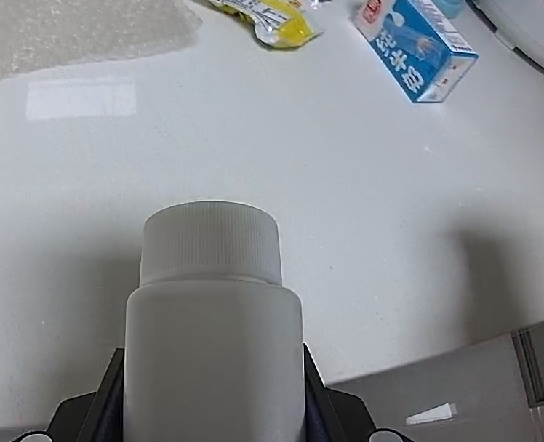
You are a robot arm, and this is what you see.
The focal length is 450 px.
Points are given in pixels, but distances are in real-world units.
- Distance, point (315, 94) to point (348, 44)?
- Around 3.5 inches
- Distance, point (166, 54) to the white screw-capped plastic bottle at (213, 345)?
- Around 10.7 inches
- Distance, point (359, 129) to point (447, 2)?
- Around 11.4 inches
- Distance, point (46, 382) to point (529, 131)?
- Around 19.8 inches
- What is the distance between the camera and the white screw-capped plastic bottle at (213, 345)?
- Around 3.5 inches
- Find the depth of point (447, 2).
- Around 18.6 inches
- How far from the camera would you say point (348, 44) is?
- Around 15.1 inches
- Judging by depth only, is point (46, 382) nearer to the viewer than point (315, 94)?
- Yes
